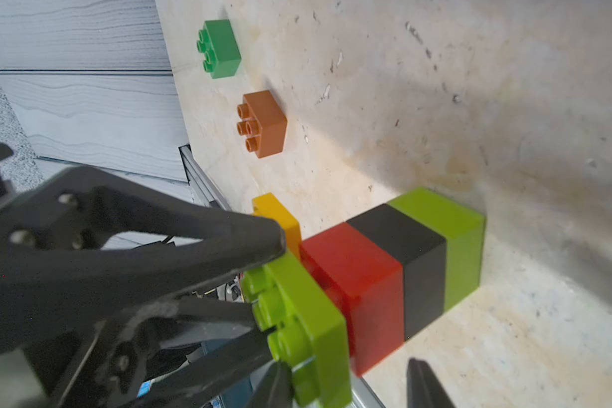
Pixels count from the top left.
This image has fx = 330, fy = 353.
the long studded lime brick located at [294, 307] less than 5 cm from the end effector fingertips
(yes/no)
Yes.
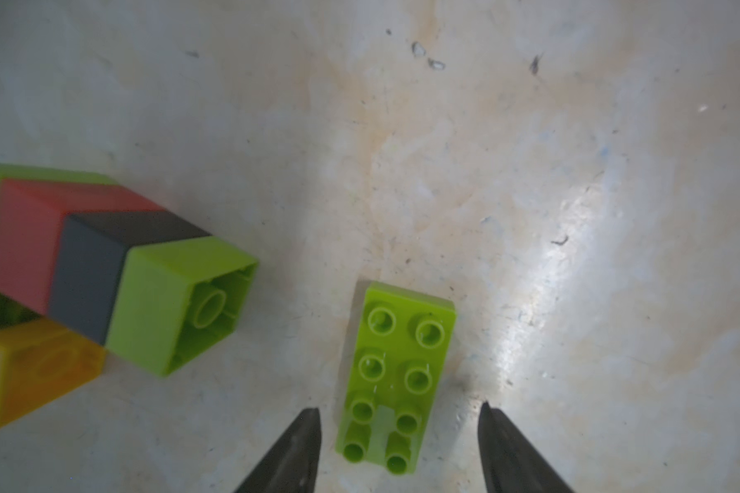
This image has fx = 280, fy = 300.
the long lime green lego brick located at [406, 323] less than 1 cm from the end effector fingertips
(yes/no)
No.
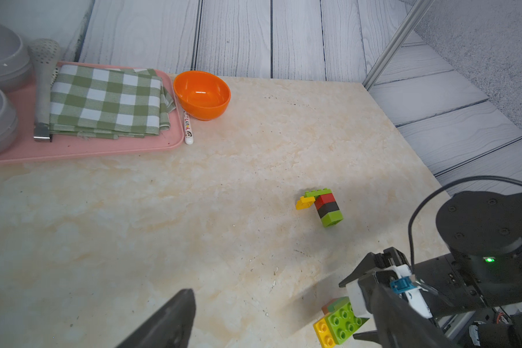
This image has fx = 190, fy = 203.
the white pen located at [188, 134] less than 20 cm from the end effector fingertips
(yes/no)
No.
